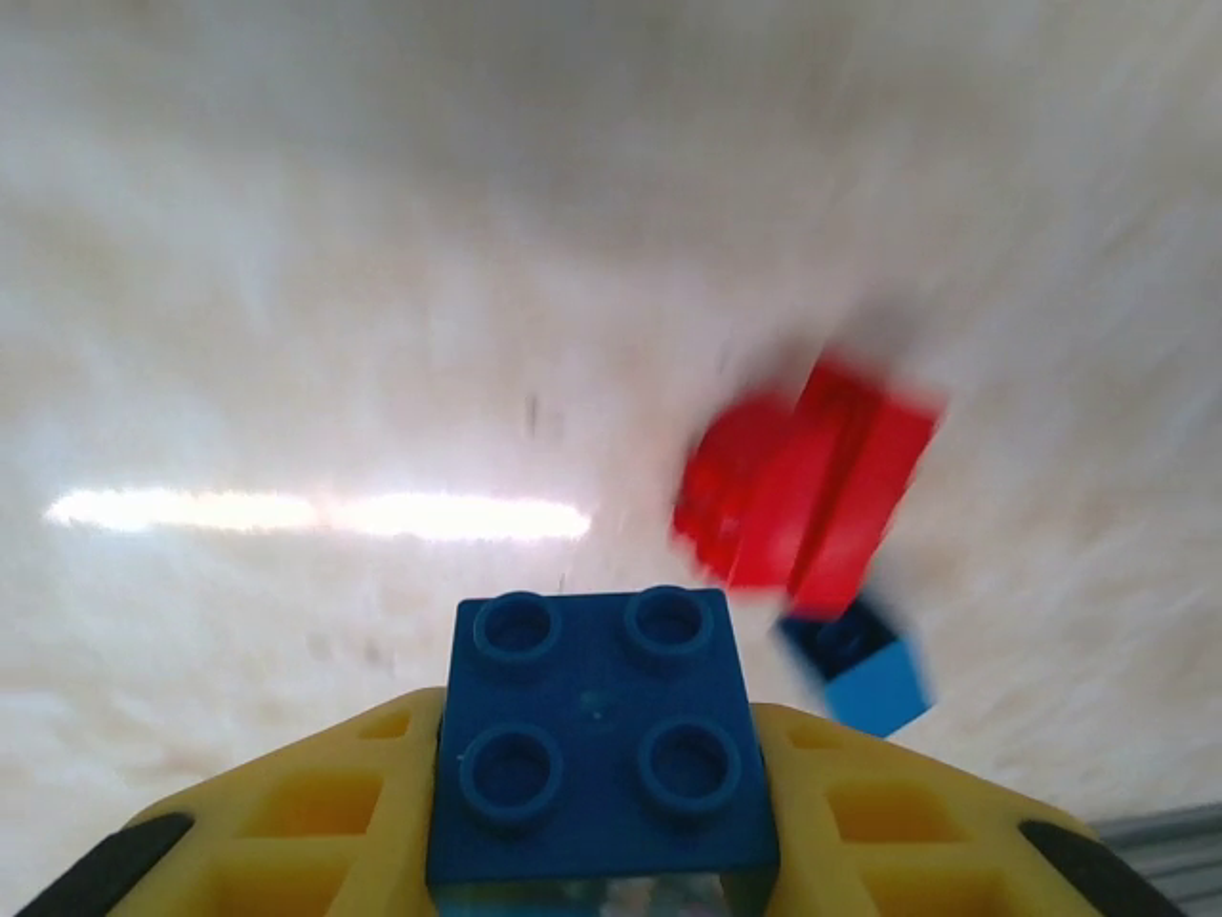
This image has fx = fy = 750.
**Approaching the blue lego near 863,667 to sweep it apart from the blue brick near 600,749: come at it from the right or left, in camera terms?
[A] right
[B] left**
[B] left

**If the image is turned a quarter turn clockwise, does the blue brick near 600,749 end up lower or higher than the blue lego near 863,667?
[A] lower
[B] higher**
[B] higher

